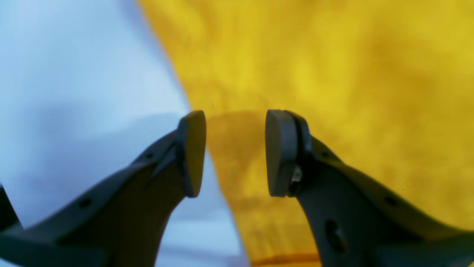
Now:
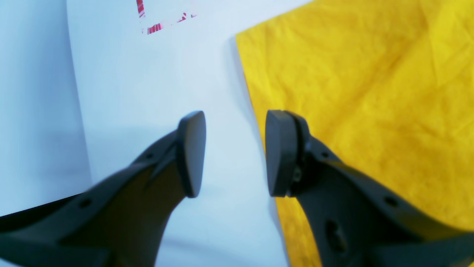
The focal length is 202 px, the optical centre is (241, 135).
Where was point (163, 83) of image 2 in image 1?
[22, 23]
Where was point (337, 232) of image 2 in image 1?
on the gripper
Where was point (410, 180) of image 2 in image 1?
[357, 113]
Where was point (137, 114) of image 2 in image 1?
[8, 75]
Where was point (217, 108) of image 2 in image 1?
[98, 47]
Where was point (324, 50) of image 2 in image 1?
out of view
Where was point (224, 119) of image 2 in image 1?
[112, 63]
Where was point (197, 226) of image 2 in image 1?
hidden
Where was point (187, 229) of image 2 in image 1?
hidden
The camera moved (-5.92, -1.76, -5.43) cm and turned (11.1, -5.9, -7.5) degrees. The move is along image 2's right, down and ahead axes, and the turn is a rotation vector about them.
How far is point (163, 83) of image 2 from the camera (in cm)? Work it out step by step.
Same point in image 1: (22, 23)
Lens distortion: too large to triangulate
Depth by eye ≈ 26.4 cm
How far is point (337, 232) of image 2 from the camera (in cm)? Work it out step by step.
Same point in image 1: it moves with the camera, so can't triangulate
Depth by eye ≈ 7.1 cm
